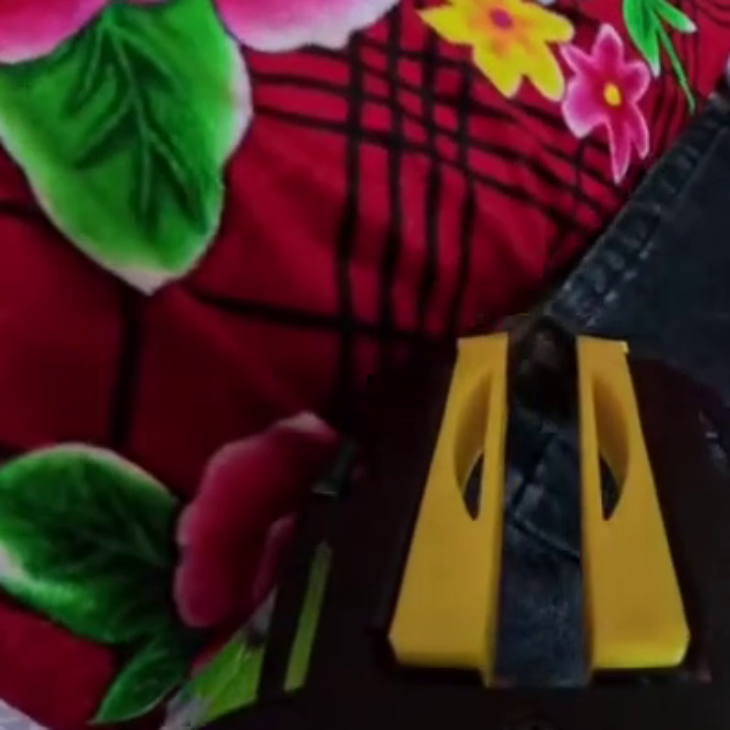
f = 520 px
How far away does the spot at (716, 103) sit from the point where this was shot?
~33.5 centimetres
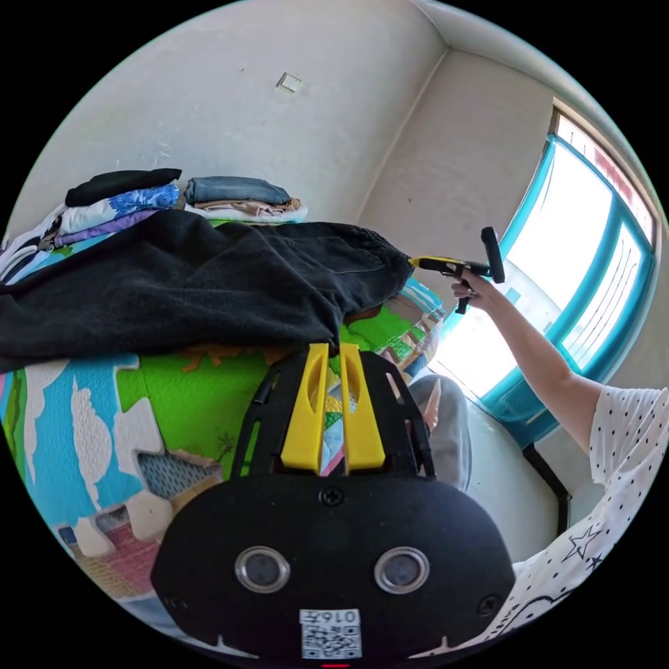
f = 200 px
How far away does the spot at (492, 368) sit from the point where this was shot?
~154.1 centimetres
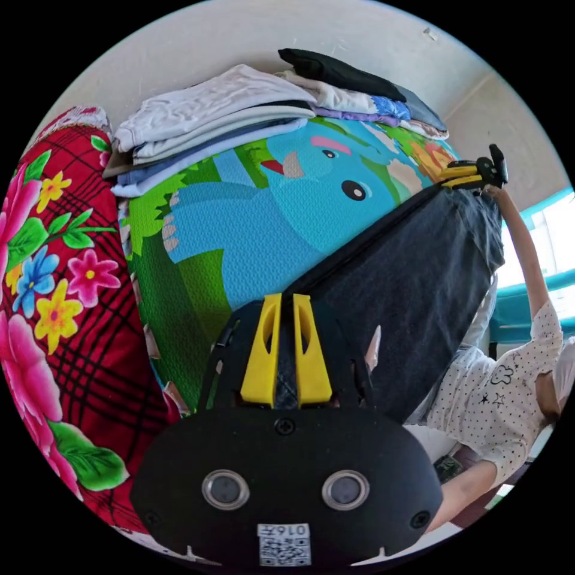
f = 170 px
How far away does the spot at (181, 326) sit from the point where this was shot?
~22.0 centimetres
